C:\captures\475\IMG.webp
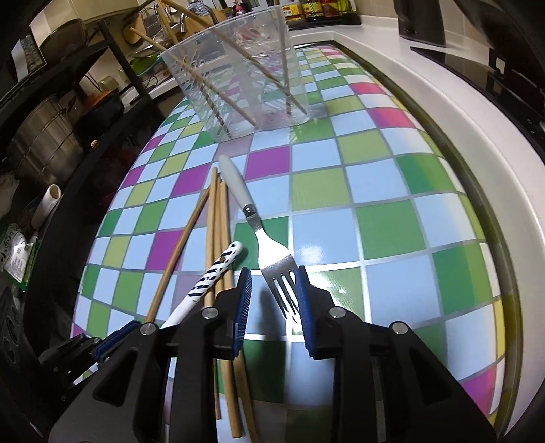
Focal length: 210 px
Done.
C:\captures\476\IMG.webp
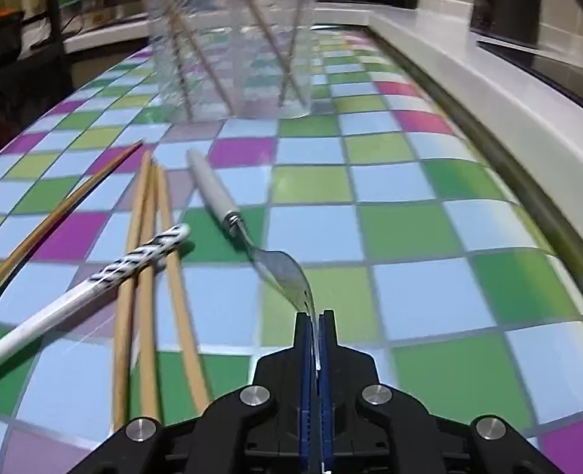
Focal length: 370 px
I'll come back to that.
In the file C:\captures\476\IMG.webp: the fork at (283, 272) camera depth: 169 millimeters
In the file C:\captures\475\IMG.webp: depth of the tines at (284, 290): 134 millimeters
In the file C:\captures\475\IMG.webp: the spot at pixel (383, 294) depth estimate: 114 millimeters
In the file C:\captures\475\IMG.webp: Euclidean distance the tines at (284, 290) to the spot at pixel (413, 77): 283 millimeters
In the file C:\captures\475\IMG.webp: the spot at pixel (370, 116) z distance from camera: 207 millimeters
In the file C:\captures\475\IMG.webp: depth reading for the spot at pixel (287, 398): 95 millimeters
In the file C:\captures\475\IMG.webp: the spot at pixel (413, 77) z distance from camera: 166 millimeters
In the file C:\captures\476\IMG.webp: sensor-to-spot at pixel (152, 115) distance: 340 millimeters
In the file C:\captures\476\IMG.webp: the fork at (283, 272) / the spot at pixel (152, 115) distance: 261 millimeters
